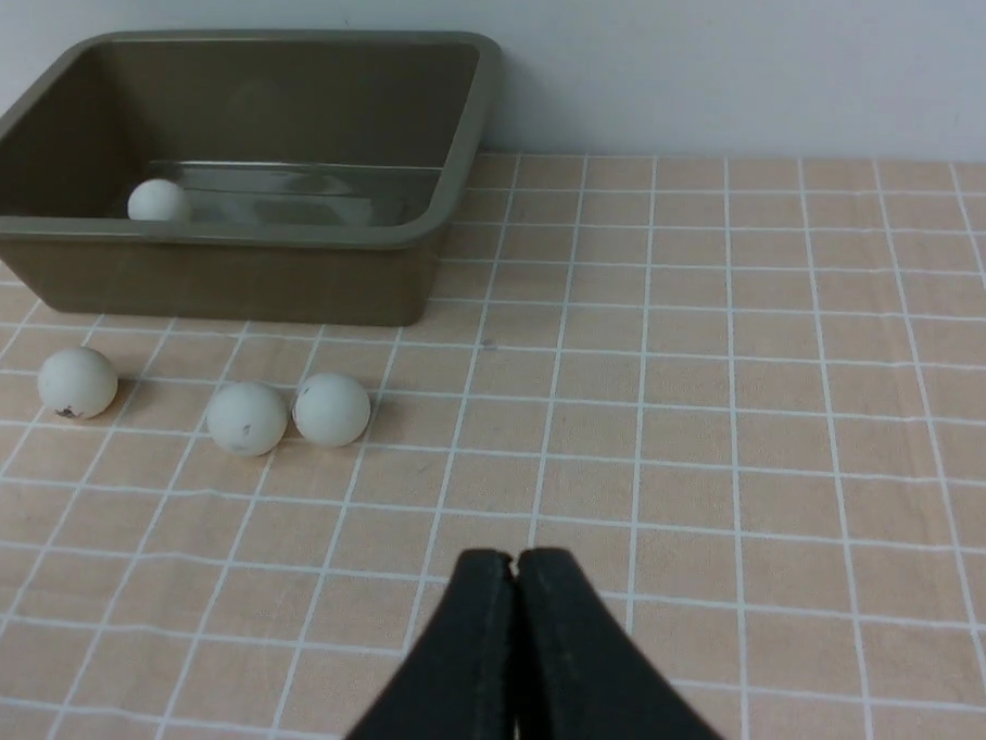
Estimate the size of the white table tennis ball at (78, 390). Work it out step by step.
True size ≈ 3.9 cm
Edges: (71, 348), (83, 418)
Size in the image = √((83 − 71)² + (418 − 348)²) = 71 px
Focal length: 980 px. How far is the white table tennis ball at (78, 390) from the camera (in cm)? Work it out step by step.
Depth = focal length × true size ÷ size in the image = 980 × 3.9 ÷ 71 = 53.8 cm
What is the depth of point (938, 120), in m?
0.634
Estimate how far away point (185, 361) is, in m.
0.586
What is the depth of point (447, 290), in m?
0.607
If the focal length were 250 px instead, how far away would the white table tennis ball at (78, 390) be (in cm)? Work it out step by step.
Depth = focal length × true size ÷ size in the image = 250 × 3.9 ÷ 71 = 13.7 cm
